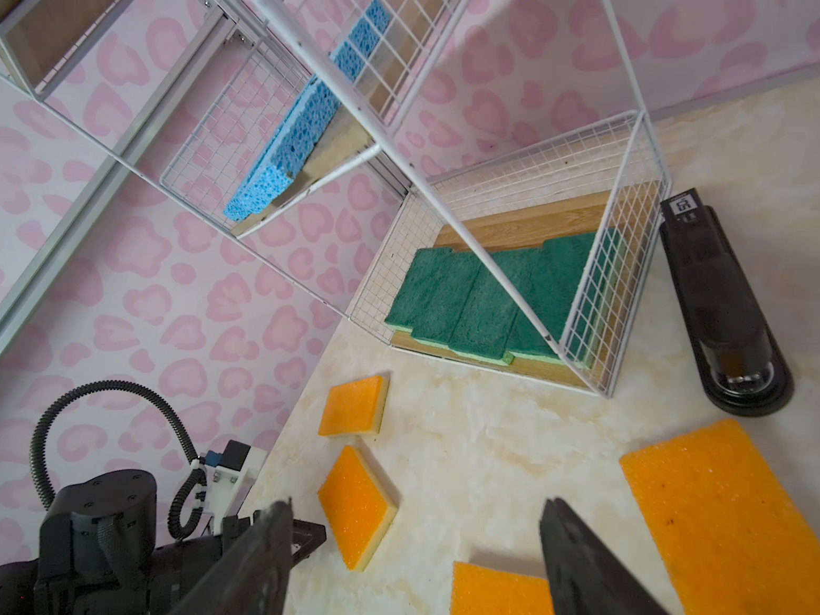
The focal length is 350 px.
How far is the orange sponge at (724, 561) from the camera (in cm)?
16.5
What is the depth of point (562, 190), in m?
0.407
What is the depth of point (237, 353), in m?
0.662
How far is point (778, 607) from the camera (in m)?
0.162
